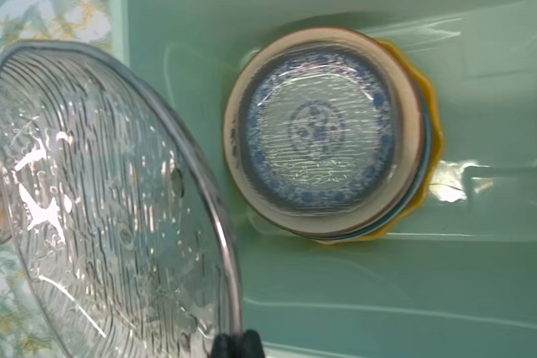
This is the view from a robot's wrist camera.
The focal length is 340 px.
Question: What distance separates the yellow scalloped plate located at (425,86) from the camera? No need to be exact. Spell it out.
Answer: Thirty-one centimetres.

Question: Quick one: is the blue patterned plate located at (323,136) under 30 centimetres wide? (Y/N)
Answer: Y.

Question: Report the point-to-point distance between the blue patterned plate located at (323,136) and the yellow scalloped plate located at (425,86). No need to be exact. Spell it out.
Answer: Ten centimetres.

